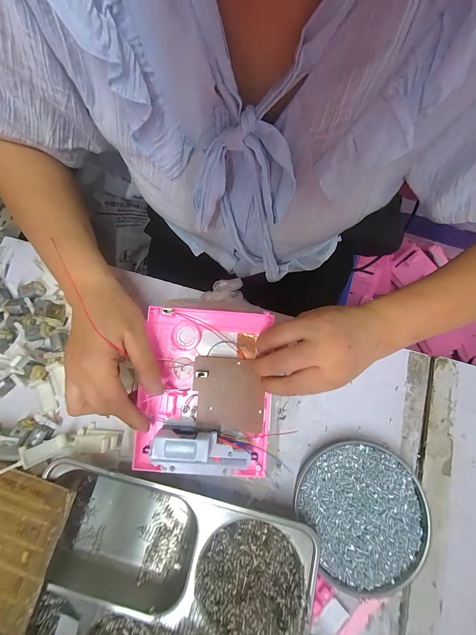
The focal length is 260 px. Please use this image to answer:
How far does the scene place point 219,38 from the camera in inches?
6.03

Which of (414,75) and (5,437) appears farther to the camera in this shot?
(5,437)

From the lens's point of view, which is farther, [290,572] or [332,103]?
[290,572]

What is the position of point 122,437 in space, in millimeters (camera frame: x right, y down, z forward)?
(-137, 143, 310)

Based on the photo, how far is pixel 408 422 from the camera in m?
0.315

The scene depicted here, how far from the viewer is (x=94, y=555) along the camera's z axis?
0.280 metres

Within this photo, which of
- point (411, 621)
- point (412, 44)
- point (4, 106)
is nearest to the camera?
point (412, 44)

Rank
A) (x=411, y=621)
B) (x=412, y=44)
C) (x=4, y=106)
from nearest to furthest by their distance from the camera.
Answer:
(x=412, y=44) < (x=4, y=106) < (x=411, y=621)

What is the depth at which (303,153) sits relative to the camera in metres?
0.209

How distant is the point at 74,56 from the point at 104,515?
414mm

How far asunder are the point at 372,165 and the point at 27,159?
0.332m

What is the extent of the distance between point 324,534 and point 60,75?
0.464 meters

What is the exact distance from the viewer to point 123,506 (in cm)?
29.0

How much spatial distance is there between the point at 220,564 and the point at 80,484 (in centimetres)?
17.2

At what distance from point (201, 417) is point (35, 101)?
321mm

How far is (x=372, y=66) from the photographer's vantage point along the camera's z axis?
0.507 ft

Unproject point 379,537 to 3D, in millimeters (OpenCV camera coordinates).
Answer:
(145, 225, 267)

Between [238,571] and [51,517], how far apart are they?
184 mm

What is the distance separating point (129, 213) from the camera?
2.762ft

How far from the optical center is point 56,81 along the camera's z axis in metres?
0.194

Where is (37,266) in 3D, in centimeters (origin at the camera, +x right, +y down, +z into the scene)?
(-27.6, -7.0, 36.0)

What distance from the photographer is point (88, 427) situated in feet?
1.027

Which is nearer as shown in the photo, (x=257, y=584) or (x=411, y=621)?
(x=257, y=584)
